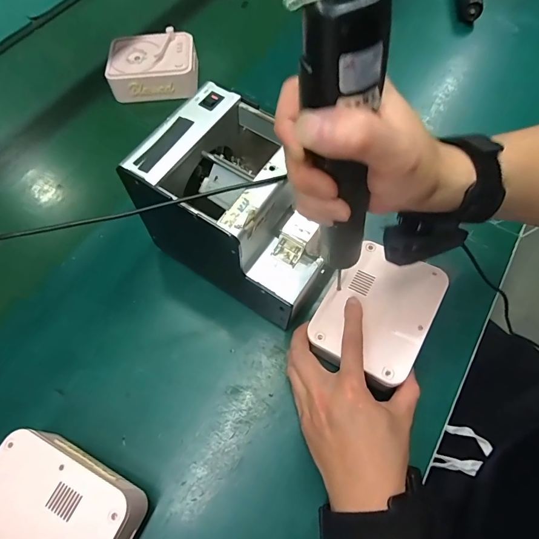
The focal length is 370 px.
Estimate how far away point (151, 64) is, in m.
0.539
